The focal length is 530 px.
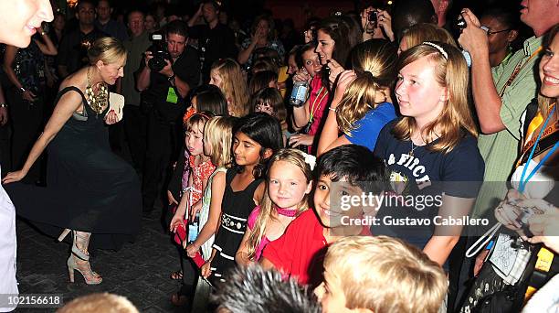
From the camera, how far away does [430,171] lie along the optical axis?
7.84ft

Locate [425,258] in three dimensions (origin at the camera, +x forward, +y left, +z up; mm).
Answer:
(1725, -471, -329)

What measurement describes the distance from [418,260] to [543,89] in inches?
42.8

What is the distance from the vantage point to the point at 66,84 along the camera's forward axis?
4180mm

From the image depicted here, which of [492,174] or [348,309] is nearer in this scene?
[348,309]

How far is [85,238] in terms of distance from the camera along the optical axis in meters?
4.24

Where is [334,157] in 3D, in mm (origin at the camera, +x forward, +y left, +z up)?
(2486, -257, -6)

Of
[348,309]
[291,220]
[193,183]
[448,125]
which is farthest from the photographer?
[193,183]

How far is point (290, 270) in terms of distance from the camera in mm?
2479

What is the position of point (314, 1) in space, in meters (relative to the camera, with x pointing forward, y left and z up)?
(22.08, -1.45, 6.40)

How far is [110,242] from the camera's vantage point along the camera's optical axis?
4504mm

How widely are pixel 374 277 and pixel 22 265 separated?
3.70 m

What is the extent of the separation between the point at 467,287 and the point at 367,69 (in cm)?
133

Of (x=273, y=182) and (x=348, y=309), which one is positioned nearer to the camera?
(x=348, y=309)

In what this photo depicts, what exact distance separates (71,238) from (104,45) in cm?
160

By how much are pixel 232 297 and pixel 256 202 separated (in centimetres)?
180

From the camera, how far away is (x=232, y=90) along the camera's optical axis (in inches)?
185

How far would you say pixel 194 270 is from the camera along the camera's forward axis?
396 cm

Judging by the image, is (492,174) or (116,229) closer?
(492,174)

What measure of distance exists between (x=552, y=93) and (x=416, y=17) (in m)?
1.92

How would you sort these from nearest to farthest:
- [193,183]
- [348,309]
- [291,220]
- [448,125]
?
[348,309], [448,125], [291,220], [193,183]

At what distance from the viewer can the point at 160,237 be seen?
5062 mm

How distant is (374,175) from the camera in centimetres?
246
